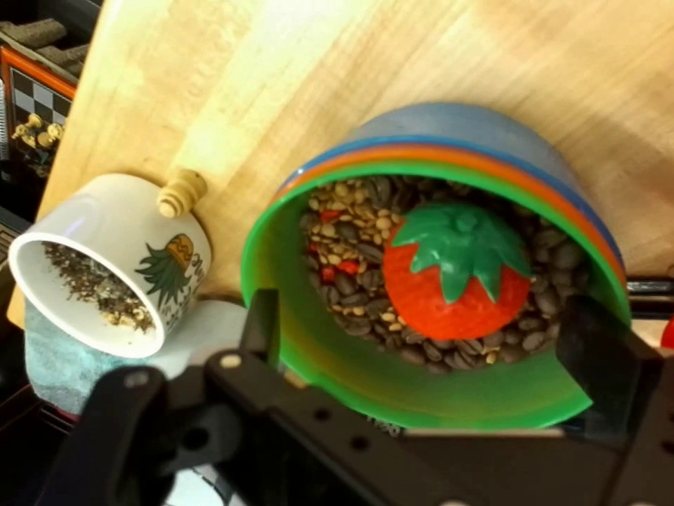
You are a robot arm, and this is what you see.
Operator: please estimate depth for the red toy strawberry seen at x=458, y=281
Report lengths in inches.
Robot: 6.2 inches.
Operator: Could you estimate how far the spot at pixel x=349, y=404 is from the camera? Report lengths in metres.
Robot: 0.200 metres.
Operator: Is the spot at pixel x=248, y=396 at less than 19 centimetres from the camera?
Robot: Yes.
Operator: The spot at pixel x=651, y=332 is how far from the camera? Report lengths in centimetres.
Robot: 21.3 centimetres.
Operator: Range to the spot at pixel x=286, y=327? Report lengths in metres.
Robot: 0.200 metres.
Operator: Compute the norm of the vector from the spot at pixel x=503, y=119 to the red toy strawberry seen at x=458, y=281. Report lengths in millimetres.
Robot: 57 millimetres.
